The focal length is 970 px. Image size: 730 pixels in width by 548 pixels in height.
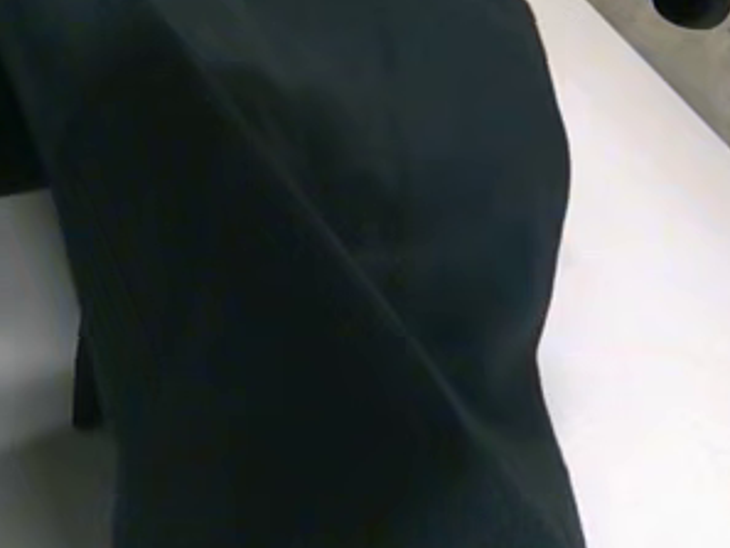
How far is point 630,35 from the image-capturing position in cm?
70.9

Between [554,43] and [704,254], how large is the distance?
18.1cm

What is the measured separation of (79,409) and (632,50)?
59.1 cm

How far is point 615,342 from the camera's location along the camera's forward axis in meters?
0.37

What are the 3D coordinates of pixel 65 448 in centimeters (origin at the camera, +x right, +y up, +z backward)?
(-6.1, -3.6, -19.9)

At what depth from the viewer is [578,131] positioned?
512mm

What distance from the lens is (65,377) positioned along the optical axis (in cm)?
21.0

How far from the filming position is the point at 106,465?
20.1 cm

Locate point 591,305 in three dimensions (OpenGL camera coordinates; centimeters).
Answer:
(8.9, -1.3, -38.0)

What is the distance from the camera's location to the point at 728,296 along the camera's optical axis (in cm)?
47.7

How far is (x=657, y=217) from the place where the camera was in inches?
19.40

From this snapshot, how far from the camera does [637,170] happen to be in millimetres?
527

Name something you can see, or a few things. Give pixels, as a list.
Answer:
- hemmed leg (337, 399)
